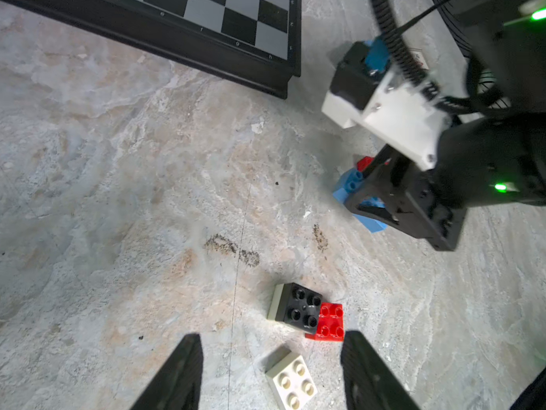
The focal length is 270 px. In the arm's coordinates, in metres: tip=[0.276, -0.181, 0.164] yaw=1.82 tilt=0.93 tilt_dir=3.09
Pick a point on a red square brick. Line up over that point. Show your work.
Red square brick: at (328, 321)
Going straight down, the gripper lands at: (205, 326)
Offset right in the picture ~ 0.112 m
Offset up in the picture ~ 0.003 m
Picture right, in the arm's axes = (cos(yaw), sin(yaw)) = (cos(1.82), sin(1.82)) = (-0.247, 0.969)
Picture up, in the arm's axes = (-sin(yaw), cos(yaw)) = (-0.969, -0.247)
Move = offset right * picture right + offset up * picture up = 0.112 * (-0.247, 0.969) + 0.003 * (-0.969, -0.247) = (-0.031, 0.108) m
Goal = tip + move = (0.276, -0.181) + (-0.031, 0.108) = (0.245, -0.073) m
Distance to move = sqrt((-0.031)**2 + 0.108**2) = 0.112 m
Already lined up (within 0.02 m)? 0.112 >= 0.02, so no
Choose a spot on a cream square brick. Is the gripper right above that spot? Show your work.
Cream square brick: at (291, 384)
Going straight down, the gripper lands at: (205, 326)
Offset right in the picture ~ 0.071 m
Offset up in the picture ~ -0.041 m
Picture right, in the arm's axes = (cos(yaw), sin(yaw)) = (cos(1.82), sin(1.82)) = (-0.247, 0.969)
Picture up, in the arm's axes = (-sin(yaw), cos(yaw)) = (-0.969, -0.247)
Move = offset right * picture right + offset up * picture up = 0.071 * (-0.247, 0.969) + (-0.041) * (-0.969, -0.247) = (0.022, 0.079) m
Goal = tip + move = (0.276, -0.181) + (0.022, 0.079) = (0.298, -0.102) m
Distance to move = sqrt(0.022**2 + 0.079**2) = 0.082 m
Lined up (within 0.02 m)? 0.082 >= 0.02, so no
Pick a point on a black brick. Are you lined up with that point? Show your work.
Black brick: at (301, 306)
Going straight down, the gripper lands at: (205, 326)
Offset right in the picture ~ 0.074 m
Offset up in the picture ~ 0.014 m
Picture right, in the arm's axes = (cos(yaw), sin(yaw)) = (cos(1.82), sin(1.82)) = (-0.247, 0.969)
Picture up, in the arm's axes = (-sin(yaw), cos(yaw)) = (-0.969, -0.247)
Move = offset right * picture right + offset up * picture up = 0.074 * (-0.247, 0.969) + 0.014 * (-0.969, -0.247) = (-0.032, 0.068) m
Goal = tip + move = (0.276, -0.181) + (-0.032, 0.068) = (0.244, -0.113) m
Distance to move = sqrt((-0.032)**2 + 0.068**2) = 0.075 m
Lined up (within 0.02 m)? 0.075 >= 0.02, so no
